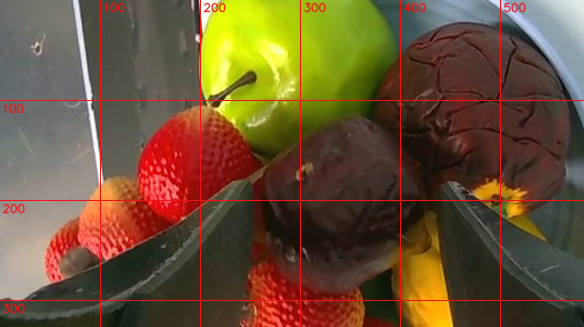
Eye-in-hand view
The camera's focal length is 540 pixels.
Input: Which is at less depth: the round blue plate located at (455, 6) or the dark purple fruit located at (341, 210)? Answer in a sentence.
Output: When the round blue plate located at (455, 6) and the dark purple fruit located at (341, 210) are compared by distance to the camera, the closer is the dark purple fruit.
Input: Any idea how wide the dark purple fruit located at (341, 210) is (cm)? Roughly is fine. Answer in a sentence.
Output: The width across the dark purple fruit located at (341, 210) works out to 5 cm.
